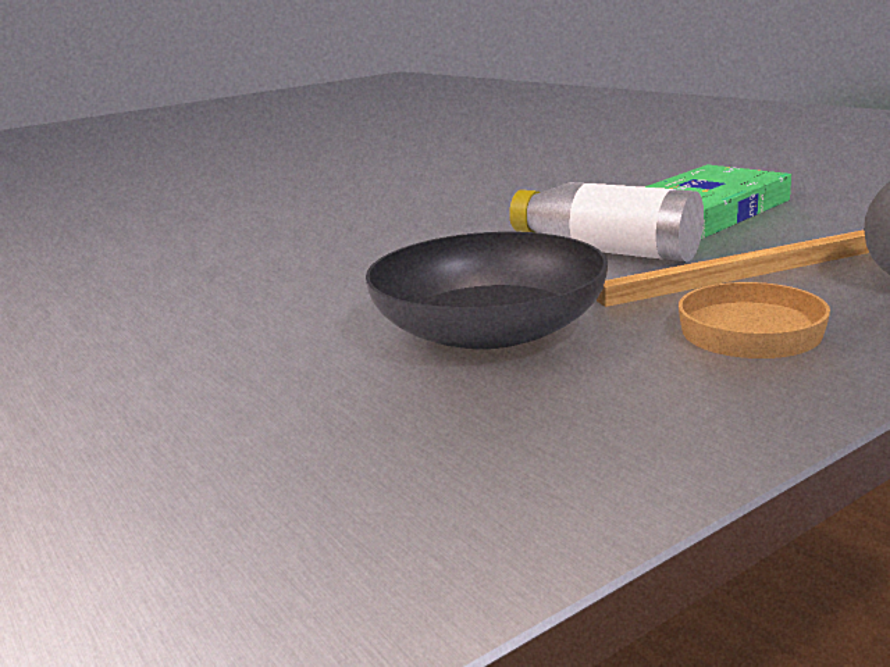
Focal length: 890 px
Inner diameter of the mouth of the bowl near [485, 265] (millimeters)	128
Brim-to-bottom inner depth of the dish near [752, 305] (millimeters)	11
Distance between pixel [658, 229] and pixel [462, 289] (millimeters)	133
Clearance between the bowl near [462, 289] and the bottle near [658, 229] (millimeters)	64
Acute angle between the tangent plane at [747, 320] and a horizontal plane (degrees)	0
